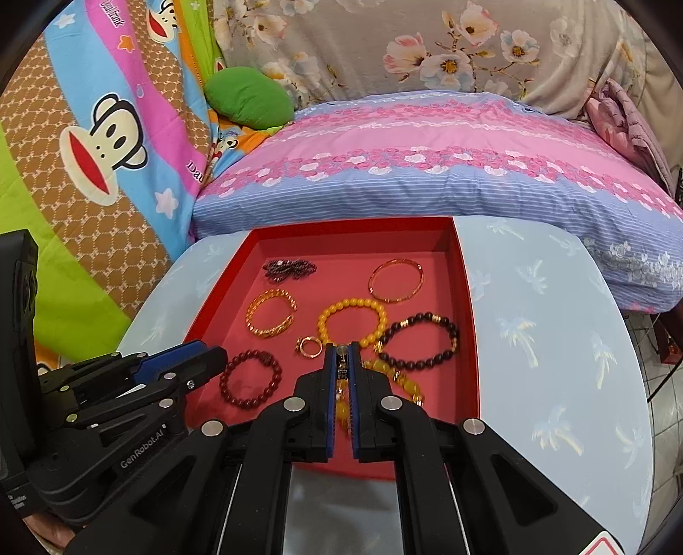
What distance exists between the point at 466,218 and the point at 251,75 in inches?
35.00

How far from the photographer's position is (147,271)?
0.365 meters

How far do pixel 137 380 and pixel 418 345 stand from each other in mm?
214

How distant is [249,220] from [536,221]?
1.574 ft

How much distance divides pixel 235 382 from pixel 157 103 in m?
0.616

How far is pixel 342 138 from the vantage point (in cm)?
55.6

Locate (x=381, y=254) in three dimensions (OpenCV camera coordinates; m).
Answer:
(0.046, -0.038, 0.304)

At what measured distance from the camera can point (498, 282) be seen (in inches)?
9.47

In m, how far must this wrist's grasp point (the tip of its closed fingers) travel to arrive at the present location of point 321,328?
0.118

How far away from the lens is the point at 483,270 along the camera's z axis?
0.840 ft

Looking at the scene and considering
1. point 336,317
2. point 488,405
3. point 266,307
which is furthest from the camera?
point 266,307

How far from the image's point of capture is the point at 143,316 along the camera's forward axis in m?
0.330

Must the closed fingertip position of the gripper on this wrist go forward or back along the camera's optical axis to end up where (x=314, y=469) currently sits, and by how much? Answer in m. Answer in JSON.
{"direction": "forward", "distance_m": 0.028}

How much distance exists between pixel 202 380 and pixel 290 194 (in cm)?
35.1

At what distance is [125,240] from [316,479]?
17.24 inches

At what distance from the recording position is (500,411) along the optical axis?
159mm

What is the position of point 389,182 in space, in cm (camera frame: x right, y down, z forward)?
(7.0, -15.6, 36.7)

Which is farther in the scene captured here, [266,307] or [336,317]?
[266,307]

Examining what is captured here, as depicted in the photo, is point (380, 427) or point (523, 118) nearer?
point (380, 427)

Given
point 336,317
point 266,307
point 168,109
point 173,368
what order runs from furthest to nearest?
point 168,109, point 266,307, point 336,317, point 173,368

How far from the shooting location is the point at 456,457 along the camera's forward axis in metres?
0.061

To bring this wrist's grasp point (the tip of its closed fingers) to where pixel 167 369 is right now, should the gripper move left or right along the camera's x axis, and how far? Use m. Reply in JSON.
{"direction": "left", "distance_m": 0.095}

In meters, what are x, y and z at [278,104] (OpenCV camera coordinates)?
(-0.228, -0.645, 0.754)

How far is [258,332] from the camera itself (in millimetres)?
255

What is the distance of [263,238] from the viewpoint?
323 millimetres

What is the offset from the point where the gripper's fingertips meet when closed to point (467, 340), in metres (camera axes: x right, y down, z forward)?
(0.090, 0.003, 0.047)

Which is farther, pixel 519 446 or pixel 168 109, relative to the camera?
pixel 168 109
